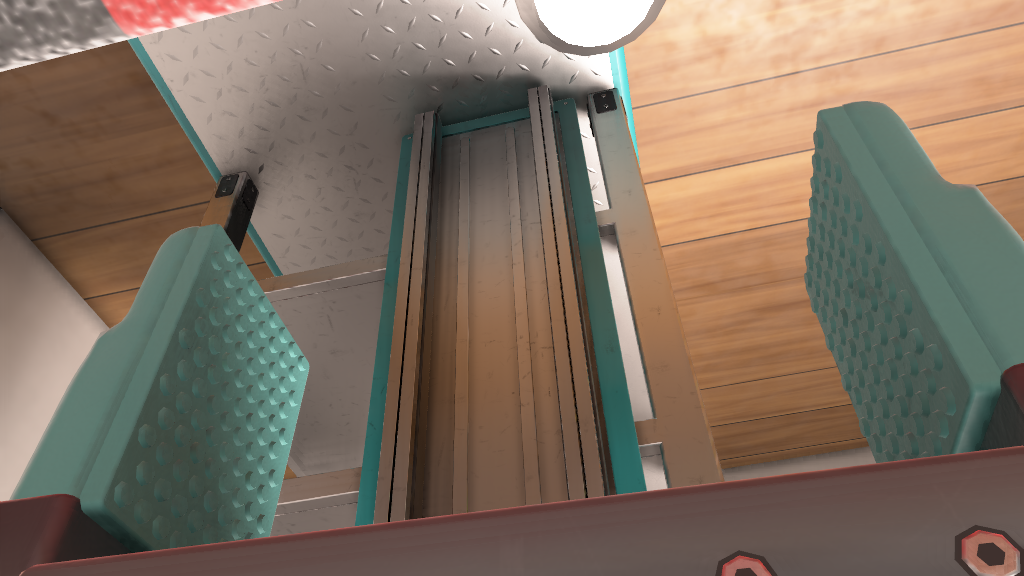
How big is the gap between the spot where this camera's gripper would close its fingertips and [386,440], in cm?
47.8

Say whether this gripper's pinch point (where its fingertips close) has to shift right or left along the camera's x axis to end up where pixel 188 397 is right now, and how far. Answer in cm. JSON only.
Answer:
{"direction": "left", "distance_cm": 4.8}

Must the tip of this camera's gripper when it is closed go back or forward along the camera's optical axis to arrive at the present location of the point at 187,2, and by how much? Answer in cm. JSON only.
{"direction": "forward", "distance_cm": 12.4}

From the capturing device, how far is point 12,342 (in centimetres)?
116.5

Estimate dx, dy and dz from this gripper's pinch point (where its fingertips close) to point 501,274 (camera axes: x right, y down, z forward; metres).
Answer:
(-0.012, -0.007, 0.604)

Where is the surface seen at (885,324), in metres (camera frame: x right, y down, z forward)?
(0.047, 0.005, 0.097)

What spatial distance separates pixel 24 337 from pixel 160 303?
50.96 inches

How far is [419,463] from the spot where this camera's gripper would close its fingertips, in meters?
0.477

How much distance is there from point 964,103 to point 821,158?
1218 mm

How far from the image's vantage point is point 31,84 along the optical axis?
1051 millimetres

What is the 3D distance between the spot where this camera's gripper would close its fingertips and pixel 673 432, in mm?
470

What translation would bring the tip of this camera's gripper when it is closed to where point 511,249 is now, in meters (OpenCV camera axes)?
(-0.003, -0.033, 0.624)

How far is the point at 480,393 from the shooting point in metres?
0.638

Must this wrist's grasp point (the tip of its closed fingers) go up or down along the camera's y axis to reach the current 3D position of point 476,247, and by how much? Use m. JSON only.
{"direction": "up", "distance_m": 0.036}

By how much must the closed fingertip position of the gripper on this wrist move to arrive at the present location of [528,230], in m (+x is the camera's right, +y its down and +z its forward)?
(0.014, -0.053, 0.642)

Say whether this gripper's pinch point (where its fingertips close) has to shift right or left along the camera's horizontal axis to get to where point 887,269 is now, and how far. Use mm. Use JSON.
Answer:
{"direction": "right", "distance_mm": 43}

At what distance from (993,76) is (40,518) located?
1301 mm

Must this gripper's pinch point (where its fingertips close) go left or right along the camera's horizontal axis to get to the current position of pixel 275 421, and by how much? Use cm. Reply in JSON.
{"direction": "left", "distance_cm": 4.3}

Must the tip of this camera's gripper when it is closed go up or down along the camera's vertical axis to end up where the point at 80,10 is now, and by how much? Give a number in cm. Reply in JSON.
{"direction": "up", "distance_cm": 8.8}

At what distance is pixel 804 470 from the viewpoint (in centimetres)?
174.8
